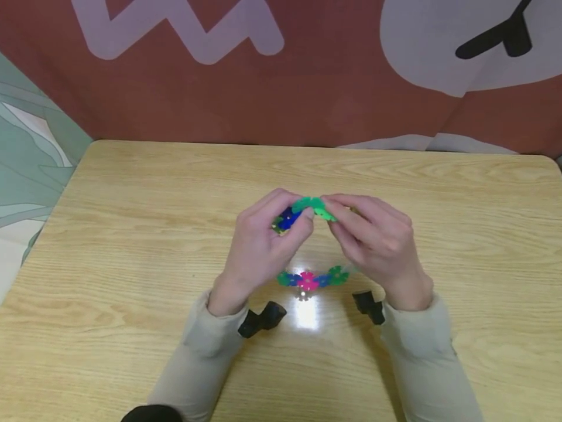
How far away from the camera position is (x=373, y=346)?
413mm

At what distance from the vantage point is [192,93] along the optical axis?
0.48 m

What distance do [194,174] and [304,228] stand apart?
0.39 meters

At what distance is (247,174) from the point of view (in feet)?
1.88

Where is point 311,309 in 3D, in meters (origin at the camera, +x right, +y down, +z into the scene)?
(0.049, 0.175, 0.444)

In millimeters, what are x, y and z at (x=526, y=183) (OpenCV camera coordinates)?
(465, -57, 534)

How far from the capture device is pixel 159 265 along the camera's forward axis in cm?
48.2

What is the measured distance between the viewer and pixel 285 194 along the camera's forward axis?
0.27 m

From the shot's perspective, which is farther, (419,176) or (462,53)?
(419,176)

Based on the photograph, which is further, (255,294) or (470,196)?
(470,196)

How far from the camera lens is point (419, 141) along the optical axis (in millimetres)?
561

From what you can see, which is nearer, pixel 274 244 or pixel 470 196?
pixel 274 244

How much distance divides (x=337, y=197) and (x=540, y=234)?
17.24 inches

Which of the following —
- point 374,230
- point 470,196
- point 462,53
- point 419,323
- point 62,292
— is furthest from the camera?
point 470,196

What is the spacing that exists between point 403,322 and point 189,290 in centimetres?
32.4

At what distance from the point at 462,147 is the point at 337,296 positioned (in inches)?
16.50

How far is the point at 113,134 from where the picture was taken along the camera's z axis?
1.987 feet

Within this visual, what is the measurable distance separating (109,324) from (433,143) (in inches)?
27.26

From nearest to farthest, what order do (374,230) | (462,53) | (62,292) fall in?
1. (374,230)
2. (462,53)
3. (62,292)

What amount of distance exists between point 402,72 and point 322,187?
24.4 centimetres

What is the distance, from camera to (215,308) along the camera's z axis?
11.03 inches

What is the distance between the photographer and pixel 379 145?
589mm

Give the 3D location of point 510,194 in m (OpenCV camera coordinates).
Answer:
(0.429, -0.034, 0.526)
